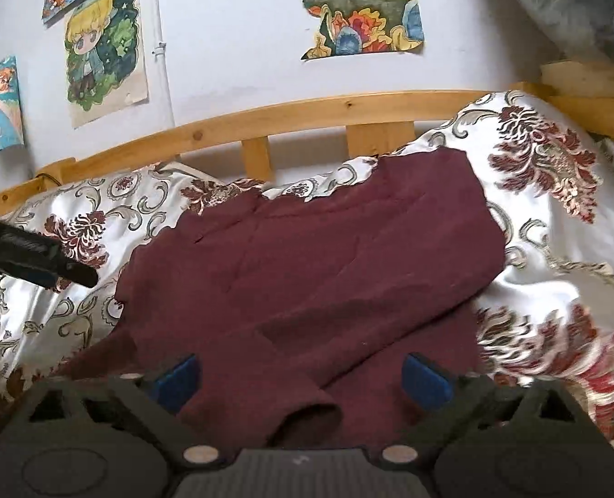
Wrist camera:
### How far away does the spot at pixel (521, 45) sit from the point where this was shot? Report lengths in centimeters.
Approximately 50.6 cm.

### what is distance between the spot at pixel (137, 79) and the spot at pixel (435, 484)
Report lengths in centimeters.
Approximately 86.2 cm.

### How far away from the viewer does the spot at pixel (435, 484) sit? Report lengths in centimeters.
Approximately 4.3 cm.

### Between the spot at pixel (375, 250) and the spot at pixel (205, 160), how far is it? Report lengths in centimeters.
Approximately 47.5 cm.

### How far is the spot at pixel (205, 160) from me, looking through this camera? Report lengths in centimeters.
Approximately 66.0 cm.

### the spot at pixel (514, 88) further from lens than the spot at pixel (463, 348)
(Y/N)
Y.

